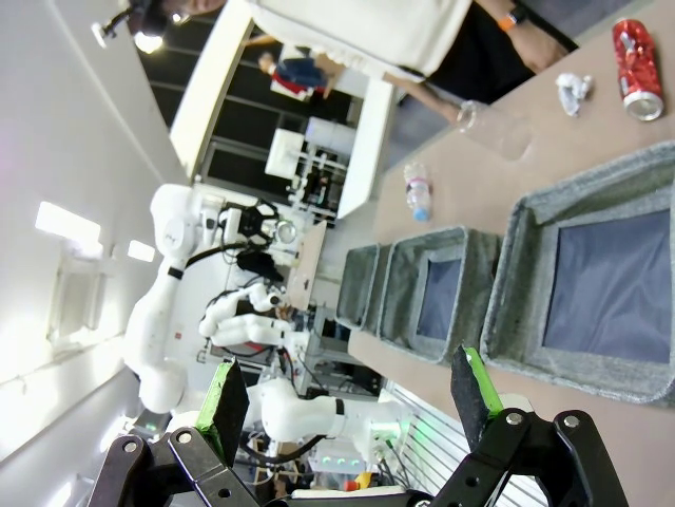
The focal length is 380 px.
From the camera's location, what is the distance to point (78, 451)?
2747mm

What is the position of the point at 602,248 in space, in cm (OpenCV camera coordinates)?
(31.1, -1.7, 37.2)

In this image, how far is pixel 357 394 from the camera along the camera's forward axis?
8.738 ft

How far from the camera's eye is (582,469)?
67 mm

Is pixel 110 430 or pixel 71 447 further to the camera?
pixel 110 430

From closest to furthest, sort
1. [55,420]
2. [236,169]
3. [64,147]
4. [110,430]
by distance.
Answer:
[64,147] < [55,420] < [110,430] < [236,169]

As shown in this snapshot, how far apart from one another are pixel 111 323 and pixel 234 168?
10.250 feet

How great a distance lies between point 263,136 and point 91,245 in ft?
11.56

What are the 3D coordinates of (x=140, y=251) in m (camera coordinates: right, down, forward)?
(-2.272, -0.138, 4.149)

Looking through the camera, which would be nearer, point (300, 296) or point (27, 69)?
point (27, 69)

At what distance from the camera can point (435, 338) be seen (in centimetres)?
71.7

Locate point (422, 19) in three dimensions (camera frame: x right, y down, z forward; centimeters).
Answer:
(18.3, -50.7, 67.7)

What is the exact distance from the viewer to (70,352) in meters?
2.58

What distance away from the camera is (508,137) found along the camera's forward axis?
0.57m

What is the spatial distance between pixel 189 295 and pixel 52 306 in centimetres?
325.5

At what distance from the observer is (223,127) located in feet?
18.32

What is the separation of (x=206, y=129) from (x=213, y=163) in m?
0.55

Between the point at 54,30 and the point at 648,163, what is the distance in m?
2.53

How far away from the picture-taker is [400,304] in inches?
32.26

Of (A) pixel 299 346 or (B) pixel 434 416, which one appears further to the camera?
(A) pixel 299 346

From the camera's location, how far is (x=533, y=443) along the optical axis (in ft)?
0.28

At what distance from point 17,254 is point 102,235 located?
1305mm

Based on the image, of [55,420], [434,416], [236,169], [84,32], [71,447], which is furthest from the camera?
[236,169]
